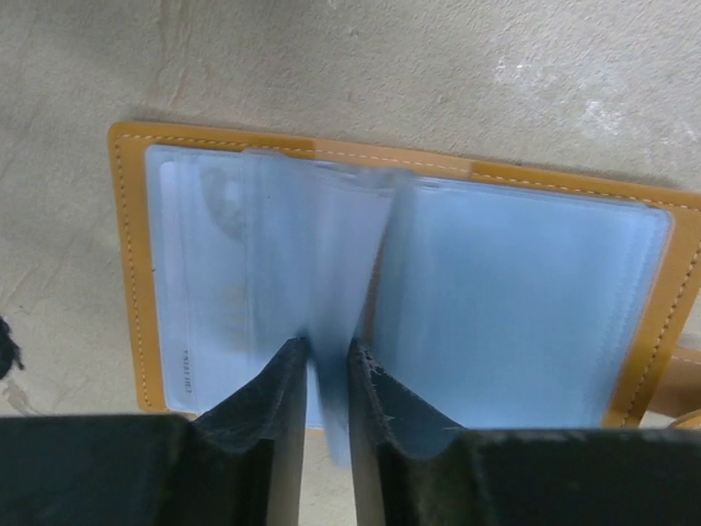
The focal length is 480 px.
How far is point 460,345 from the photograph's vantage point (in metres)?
0.142

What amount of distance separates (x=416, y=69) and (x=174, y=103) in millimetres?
67

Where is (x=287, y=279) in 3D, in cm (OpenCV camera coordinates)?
(-1.9, 0.5, 14.1)

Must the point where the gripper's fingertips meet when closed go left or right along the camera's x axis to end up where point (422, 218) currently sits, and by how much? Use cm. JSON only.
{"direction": "right", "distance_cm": 2.7}

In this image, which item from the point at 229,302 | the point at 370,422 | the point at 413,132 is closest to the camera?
the point at 370,422

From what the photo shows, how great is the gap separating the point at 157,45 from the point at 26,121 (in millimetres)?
51

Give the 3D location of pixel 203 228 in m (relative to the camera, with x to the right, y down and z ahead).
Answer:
(-0.045, -0.010, 0.142)

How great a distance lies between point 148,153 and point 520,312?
0.382 feet

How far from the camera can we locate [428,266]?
0.443 feet

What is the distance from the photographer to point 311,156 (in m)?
0.131

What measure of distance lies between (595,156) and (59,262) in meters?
0.168

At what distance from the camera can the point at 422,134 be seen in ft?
0.415

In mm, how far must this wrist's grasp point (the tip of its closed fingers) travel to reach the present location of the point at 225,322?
35

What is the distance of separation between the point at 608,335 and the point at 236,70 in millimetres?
127

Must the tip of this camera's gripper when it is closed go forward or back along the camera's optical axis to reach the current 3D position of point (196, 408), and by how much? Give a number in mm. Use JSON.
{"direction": "forward", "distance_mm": 20}

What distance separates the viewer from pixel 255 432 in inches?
2.86

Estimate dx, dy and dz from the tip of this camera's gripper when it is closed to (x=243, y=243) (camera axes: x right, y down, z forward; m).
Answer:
(-0.025, -0.034, -0.006)

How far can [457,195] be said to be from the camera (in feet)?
0.420

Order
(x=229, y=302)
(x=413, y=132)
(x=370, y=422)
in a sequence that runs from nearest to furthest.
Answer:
1. (x=370, y=422)
2. (x=413, y=132)
3. (x=229, y=302)

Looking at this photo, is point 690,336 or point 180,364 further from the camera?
point 180,364

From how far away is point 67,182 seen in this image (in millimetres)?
146

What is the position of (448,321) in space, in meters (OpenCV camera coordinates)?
(0.028, 0.017, 0.140)

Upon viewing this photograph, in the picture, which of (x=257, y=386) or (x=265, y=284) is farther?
(x=265, y=284)

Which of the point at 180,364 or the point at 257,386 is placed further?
the point at 180,364

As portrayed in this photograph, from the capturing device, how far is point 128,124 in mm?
135

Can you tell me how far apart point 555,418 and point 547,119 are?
0.088 metres

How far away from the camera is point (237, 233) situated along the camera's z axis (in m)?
0.141
